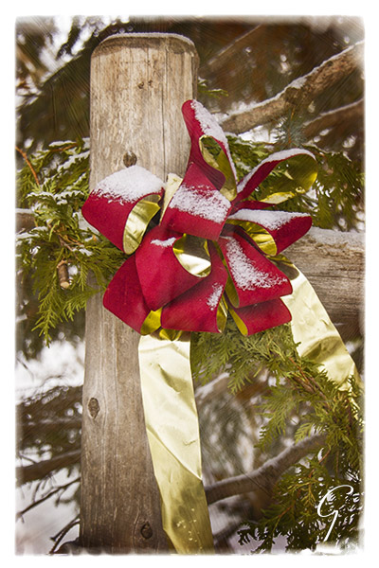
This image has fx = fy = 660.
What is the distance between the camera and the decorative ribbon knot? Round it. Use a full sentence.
The scene depth at the decorative ribbon knot is 32 inches.

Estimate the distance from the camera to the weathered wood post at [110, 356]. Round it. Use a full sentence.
Measured from the camera, the weathered wood post at [110, 356] is 35 inches away.

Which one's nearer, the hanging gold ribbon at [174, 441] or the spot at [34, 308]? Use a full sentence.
Checking the hanging gold ribbon at [174, 441] against the spot at [34, 308], the one with less depth is the hanging gold ribbon at [174, 441].

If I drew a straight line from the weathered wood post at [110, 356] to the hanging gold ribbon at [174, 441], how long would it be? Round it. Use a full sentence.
A straight line from the weathered wood post at [110, 356] to the hanging gold ribbon at [174, 441] would be 6 inches long.

